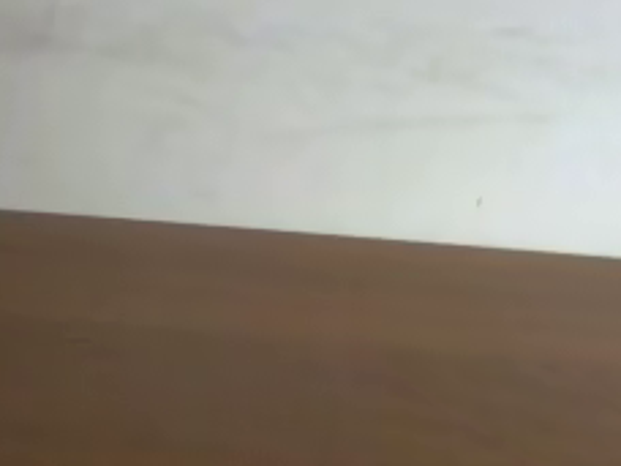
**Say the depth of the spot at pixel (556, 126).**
611 mm

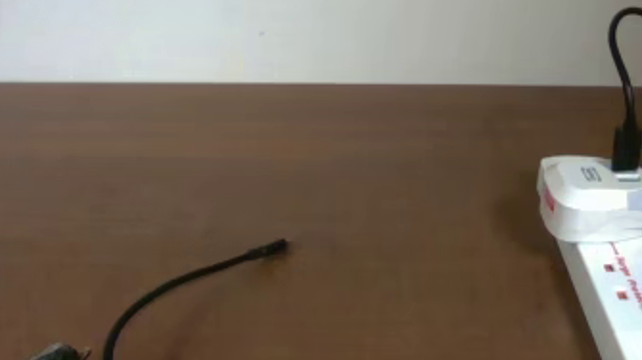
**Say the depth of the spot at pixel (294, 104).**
590 mm

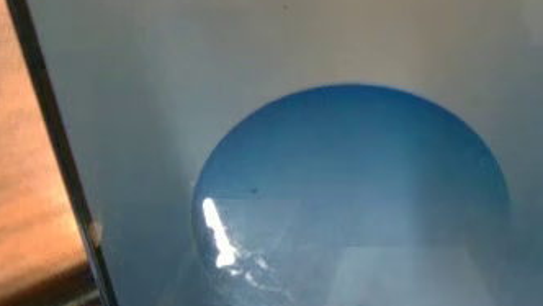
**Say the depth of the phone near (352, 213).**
73 mm

